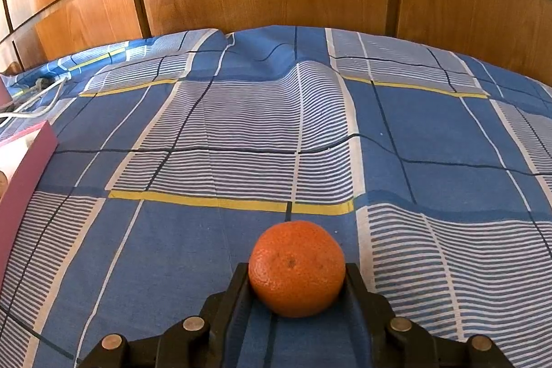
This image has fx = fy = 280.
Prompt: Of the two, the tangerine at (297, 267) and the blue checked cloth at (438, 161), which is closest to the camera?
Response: The tangerine

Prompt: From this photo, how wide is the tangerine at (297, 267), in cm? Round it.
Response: 4cm

